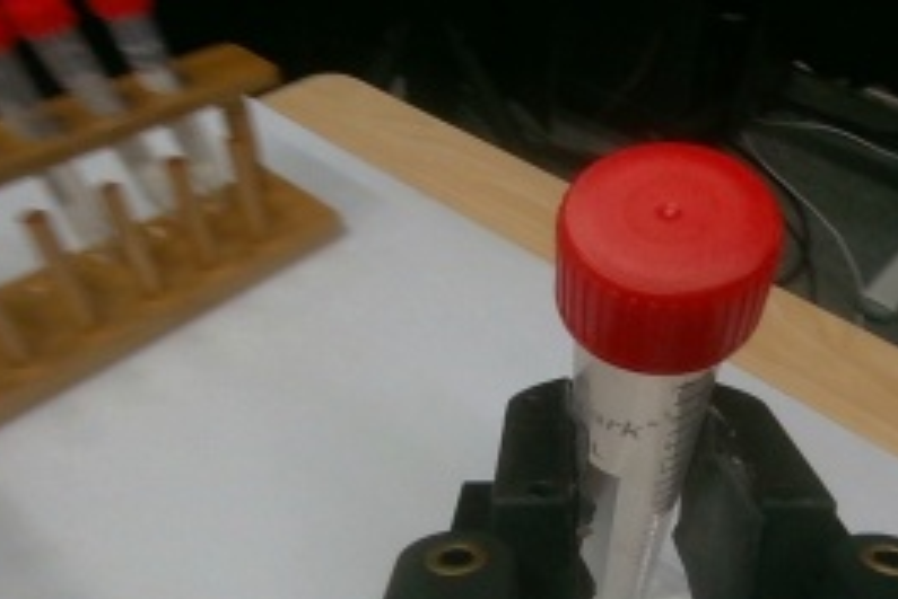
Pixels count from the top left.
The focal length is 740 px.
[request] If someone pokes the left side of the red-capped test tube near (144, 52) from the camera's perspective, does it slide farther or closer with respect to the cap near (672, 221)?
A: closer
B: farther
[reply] A
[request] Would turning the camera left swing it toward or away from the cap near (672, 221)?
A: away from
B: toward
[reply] A
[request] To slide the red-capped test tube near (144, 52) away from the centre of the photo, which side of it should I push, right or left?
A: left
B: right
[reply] B
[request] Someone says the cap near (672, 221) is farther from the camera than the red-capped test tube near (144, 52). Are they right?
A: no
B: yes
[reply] A
